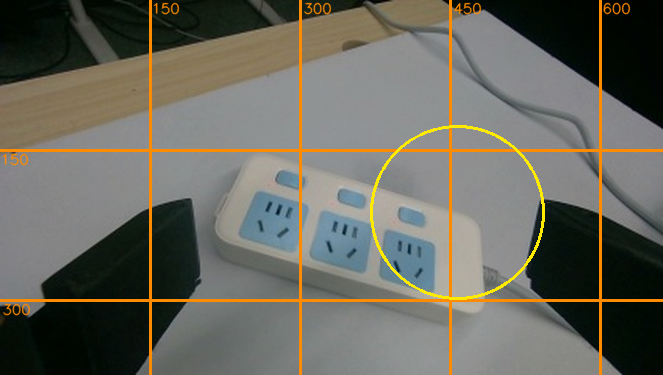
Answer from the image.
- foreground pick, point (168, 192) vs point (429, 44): Point (168, 192).
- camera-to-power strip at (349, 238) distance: 20.7 centimetres.
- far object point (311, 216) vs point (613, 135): Point (613, 135).
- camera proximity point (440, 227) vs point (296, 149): Point (440, 227).
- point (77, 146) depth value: 23.7 centimetres.
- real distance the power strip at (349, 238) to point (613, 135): 37.6 centimetres.
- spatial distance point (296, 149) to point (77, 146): 15.6 centimetres.
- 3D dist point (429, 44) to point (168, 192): 35.0 centimetres.
